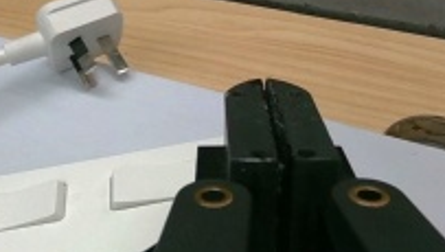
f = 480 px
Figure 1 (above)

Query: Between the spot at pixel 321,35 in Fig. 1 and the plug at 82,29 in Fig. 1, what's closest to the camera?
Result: the plug at 82,29 in Fig. 1
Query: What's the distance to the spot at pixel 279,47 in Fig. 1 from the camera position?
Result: 26.5 cm
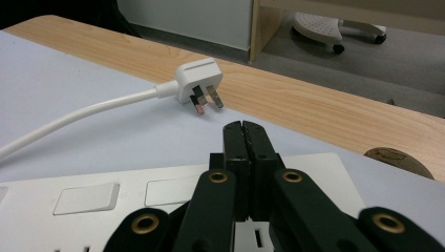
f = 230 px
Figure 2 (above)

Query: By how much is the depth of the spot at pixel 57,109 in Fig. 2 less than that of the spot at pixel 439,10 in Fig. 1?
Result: 106.1 cm
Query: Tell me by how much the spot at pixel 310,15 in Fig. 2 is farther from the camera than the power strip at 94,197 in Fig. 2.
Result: 142.9 cm
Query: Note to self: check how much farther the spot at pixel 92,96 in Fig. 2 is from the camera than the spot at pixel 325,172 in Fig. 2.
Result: 8.6 cm
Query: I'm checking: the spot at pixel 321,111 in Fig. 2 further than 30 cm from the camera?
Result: no
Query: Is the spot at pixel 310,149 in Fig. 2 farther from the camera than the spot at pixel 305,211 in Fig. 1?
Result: yes
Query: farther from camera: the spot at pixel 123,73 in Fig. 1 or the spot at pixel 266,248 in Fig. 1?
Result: the spot at pixel 123,73 in Fig. 1
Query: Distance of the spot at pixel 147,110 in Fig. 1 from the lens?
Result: 20.8 cm
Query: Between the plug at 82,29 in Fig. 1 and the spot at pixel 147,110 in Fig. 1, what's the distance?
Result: 4.6 cm
